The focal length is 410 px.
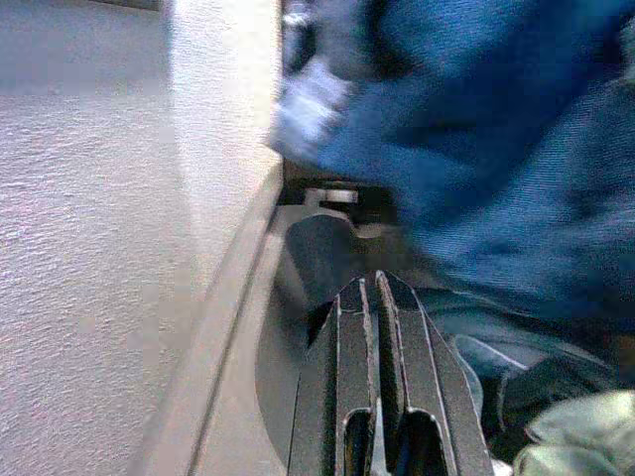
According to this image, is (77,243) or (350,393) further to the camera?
(77,243)

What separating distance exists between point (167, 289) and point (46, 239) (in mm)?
224

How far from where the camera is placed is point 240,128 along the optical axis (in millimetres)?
517

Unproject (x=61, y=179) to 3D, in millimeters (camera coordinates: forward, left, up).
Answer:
(314, 201, 44)

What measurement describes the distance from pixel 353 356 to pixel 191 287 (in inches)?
21.55

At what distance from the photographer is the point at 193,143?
517 mm

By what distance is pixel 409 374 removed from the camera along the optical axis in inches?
2.80

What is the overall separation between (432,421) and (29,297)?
0.32 metres

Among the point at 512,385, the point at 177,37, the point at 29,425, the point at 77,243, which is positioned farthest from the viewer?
the point at 177,37

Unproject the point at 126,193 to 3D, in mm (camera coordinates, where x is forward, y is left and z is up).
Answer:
(411, 196, 43)

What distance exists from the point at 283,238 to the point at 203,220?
285mm

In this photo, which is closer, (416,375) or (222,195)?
(416,375)

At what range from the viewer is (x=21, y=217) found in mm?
278

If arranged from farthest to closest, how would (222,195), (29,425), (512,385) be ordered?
(222,195), (512,385), (29,425)

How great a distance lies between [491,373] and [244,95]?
422mm

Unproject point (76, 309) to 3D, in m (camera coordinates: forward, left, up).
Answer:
(0.340, 0.204, -0.062)

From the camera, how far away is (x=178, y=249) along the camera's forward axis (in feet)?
1.78

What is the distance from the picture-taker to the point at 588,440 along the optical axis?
0.963 ft

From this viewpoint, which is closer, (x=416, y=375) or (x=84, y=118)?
(x=416, y=375)

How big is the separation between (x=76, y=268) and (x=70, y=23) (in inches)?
7.71

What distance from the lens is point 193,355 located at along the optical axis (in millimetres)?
195

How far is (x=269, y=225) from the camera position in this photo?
0.32 metres

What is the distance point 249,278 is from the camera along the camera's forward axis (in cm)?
25.8
